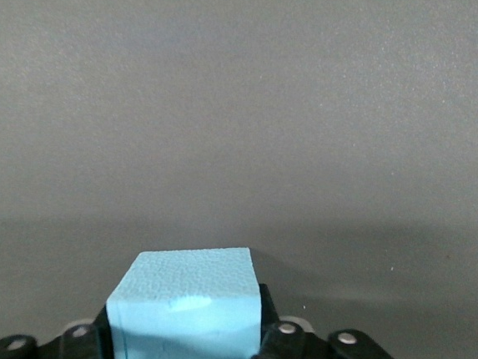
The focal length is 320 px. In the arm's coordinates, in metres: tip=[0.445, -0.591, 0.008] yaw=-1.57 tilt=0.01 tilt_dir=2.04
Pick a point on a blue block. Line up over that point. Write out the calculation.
Blue block: pixel (184, 317)
Where the gripper would land: (193, 313)
Offset right in the image ≈ 0.001 m
Offset up in the image ≈ 0.019 m
Image right, in the arm's axes = (cos(yaw), sin(yaw)) = (cos(-1.57), sin(-1.57)) = (0.001, -1.000)
Image up, in the arm's axes = (-sin(yaw), cos(yaw)) = (1.000, 0.001)
Move = offset right × image right + offset up × image up = 0.001 × (0.001, -1.000) + 0.019 × (1.000, 0.001) = (0.019, -0.001) m
Goal = tip + move = (0.445, -0.591) + (0.019, -0.001) = (0.464, -0.592) m
Distance to move = √(0.019² + (-0.001)²) = 0.019 m
Lined up already (within 0.02 m)? 0.019 < 0.02, so yes
